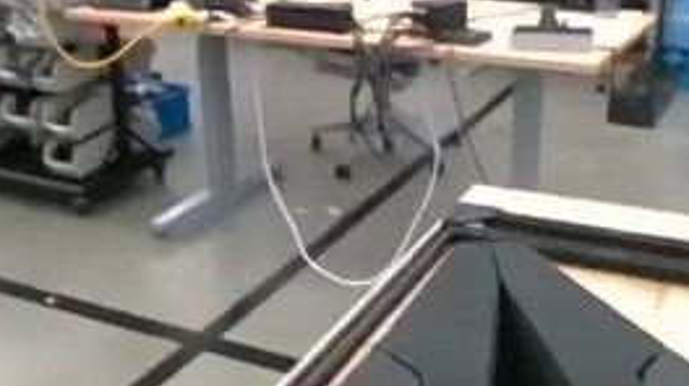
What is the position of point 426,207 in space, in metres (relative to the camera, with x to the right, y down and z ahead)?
(0.327, 0.052, 3.287)

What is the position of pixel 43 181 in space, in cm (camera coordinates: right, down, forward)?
(-117.7, -5.3, 344.5)

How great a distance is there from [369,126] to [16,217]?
1488mm

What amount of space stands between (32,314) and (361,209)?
3.975 ft

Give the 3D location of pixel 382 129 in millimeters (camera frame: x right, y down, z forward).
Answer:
(165, -269, 3508)

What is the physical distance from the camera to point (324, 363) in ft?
2.46

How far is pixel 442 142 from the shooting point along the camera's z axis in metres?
3.75

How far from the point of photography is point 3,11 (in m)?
3.19

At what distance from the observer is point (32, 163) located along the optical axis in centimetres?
354.9

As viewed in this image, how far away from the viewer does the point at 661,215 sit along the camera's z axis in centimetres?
102.6

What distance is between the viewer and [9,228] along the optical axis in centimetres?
329.6

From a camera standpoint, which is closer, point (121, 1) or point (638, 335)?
point (638, 335)

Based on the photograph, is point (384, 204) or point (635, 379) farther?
point (384, 204)

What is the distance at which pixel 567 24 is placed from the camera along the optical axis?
2.29m

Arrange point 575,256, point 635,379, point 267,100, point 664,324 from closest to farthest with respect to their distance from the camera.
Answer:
point 635,379 < point 664,324 < point 575,256 < point 267,100

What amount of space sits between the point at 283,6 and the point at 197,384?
1.12m

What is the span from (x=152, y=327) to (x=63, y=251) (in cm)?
67.1

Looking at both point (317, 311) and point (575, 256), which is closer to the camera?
point (575, 256)

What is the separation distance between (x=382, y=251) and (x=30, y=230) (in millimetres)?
1346

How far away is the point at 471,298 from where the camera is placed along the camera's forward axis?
0.09 metres

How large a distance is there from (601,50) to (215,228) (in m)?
1.69

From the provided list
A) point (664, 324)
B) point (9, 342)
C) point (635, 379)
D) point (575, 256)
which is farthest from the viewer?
point (9, 342)

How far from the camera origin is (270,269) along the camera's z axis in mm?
2915
